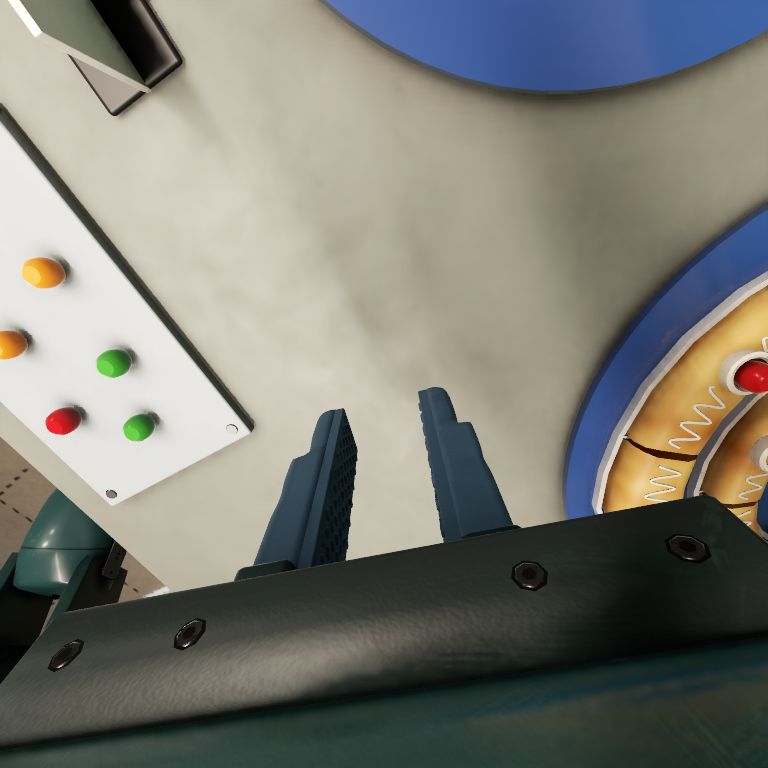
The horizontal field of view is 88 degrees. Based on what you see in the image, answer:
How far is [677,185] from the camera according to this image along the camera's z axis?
0.184 metres

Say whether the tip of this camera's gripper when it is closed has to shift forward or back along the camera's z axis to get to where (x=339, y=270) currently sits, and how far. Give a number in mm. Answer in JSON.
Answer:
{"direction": "forward", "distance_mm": 47}

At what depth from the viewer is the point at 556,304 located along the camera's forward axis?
0.206 m

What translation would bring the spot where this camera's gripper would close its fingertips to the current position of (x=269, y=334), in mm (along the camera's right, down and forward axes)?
(-63, -41, 60)

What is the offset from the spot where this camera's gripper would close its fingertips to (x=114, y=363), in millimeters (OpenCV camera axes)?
(-135, -25, 44)

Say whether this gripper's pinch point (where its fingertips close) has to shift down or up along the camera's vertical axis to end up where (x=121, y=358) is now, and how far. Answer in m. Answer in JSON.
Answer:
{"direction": "up", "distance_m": 0.027}

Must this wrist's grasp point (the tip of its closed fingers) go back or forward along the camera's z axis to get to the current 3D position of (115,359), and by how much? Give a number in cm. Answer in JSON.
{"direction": "forward", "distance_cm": 4.4}

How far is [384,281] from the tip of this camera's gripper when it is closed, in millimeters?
83

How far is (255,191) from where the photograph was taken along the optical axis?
184 millimetres

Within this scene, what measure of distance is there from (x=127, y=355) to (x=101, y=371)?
0.046 feet

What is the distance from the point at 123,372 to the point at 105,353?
1.2 cm

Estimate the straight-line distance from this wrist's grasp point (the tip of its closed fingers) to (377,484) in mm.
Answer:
112

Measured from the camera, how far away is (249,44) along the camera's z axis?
0.533 ft

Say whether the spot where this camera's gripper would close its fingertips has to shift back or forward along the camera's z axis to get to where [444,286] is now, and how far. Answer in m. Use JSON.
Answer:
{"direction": "forward", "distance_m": 0.050}

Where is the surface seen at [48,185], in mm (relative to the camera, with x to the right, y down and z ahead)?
(-150, -89, 176)

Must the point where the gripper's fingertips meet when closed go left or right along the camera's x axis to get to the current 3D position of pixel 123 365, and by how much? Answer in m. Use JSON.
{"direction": "left", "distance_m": 0.133}

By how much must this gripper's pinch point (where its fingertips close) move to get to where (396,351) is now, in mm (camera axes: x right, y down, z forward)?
(6, -32, 64)

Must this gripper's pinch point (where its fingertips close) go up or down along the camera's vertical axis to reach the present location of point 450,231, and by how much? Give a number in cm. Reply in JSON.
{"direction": "up", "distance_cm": 8.9}

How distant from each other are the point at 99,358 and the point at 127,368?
0.041 ft

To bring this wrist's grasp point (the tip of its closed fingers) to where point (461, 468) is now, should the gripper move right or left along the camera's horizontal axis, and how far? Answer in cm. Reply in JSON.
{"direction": "right", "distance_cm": 1.8}
